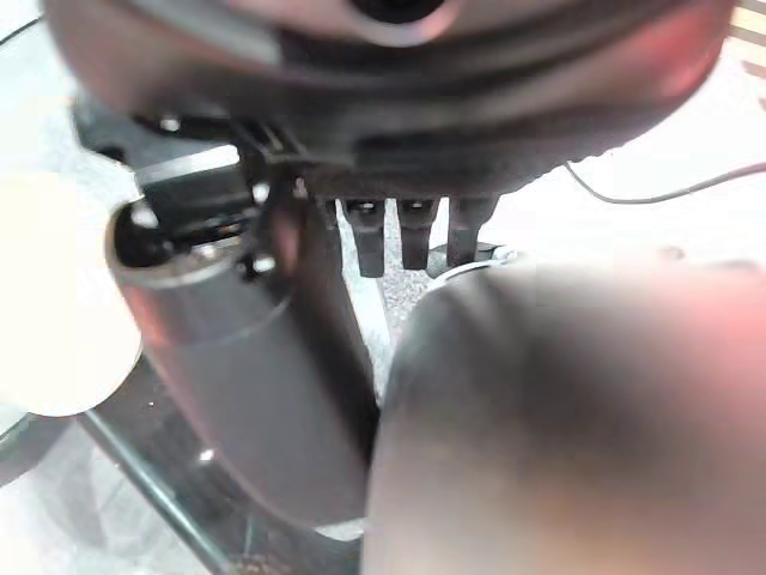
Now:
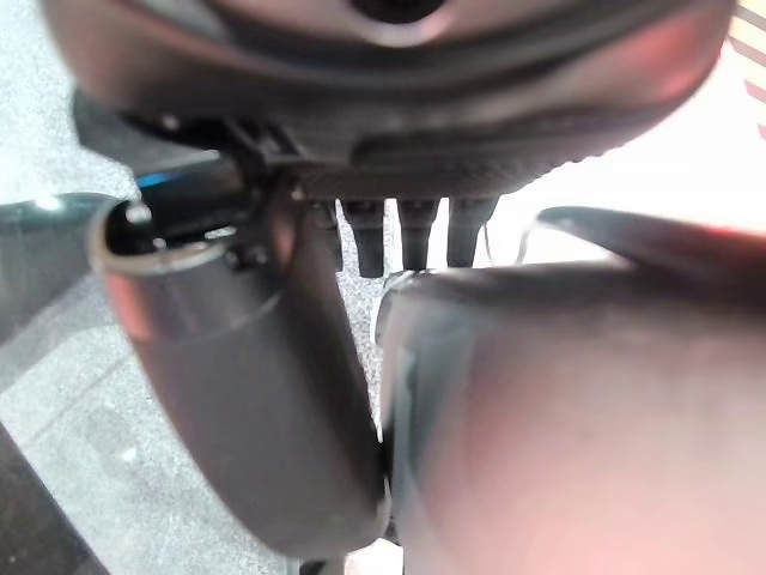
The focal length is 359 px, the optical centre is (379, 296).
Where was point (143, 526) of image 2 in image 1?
hidden
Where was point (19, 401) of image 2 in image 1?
hidden
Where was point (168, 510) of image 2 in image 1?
hidden
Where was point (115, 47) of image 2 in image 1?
on the gripper
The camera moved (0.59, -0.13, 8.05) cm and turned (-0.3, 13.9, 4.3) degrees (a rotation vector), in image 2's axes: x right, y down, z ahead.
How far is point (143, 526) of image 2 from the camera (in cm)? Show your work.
In image 1: hidden, so can't triangulate
Estimated depth ≈ 51.2 cm
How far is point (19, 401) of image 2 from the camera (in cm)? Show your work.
In image 1: hidden, so can't triangulate
Estimated depth ≈ 52.8 cm
